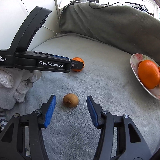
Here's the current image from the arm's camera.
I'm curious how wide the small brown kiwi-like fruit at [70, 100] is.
2.8 cm
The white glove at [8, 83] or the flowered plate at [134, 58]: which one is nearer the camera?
The white glove
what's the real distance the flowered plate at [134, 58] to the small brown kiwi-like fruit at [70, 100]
22.3 cm
